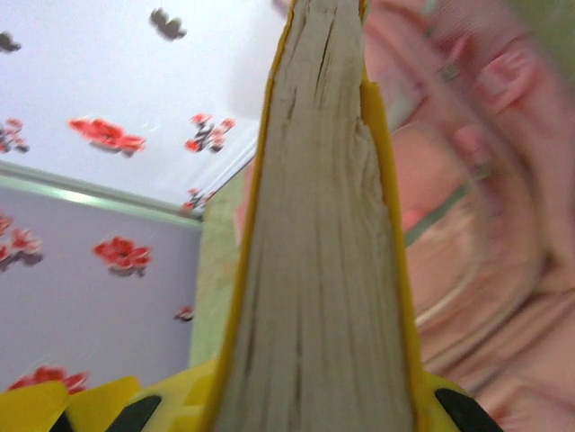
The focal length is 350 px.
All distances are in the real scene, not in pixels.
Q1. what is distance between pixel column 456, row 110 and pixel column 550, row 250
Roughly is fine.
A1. 12 cm

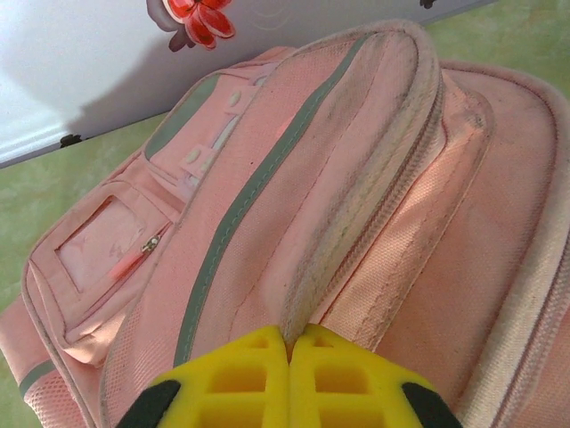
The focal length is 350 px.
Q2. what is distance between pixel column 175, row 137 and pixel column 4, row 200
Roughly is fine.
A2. 22 cm

